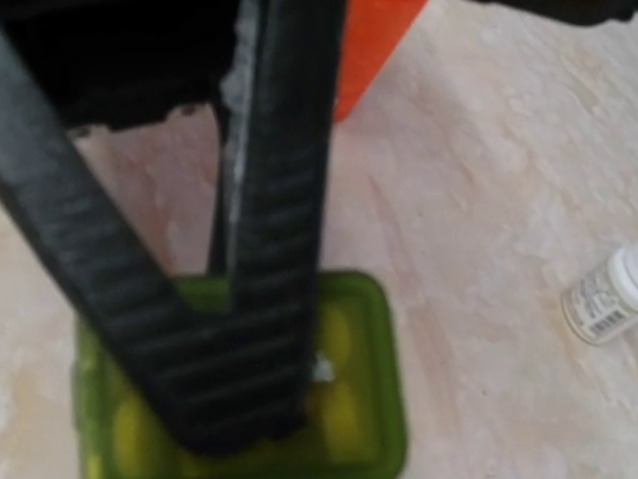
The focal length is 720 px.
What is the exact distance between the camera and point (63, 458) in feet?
0.686

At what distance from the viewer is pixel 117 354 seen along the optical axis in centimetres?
7.6

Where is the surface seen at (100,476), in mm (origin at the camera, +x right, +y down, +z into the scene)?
(-25, 27, 78)

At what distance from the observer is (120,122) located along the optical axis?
0.422 ft

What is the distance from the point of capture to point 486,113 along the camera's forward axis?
41.4 centimetres

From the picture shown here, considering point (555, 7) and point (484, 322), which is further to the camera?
point (484, 322)

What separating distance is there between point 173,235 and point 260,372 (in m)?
0.200

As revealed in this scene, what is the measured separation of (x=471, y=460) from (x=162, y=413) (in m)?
0.226

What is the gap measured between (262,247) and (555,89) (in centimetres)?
43.4

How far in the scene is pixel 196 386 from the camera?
77 millimetres

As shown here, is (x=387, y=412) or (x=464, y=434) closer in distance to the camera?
(x=387, y=412)

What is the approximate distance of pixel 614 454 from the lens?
0.312 m

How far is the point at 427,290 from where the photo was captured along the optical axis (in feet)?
1.035

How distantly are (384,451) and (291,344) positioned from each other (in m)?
0.019

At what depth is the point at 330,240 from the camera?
0.306m

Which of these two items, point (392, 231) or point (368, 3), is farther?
point (392, 231)

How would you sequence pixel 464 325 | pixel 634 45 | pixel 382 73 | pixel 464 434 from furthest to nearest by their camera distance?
pixel 634 45, pixel 382 73, pixel 464 325, pixel 464 434

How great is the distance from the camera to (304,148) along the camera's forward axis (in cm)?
8.3

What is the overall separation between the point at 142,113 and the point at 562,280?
0.285m

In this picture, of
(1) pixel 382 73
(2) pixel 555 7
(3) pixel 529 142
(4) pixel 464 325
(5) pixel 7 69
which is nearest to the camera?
(5) pixel 7 69

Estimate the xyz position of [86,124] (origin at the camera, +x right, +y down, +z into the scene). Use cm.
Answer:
(-4.2, -2.1, 12.5)

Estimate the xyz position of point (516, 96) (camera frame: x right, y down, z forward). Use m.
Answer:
(0.124, -0.090, 0.440)

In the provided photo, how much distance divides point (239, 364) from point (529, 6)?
0.100m
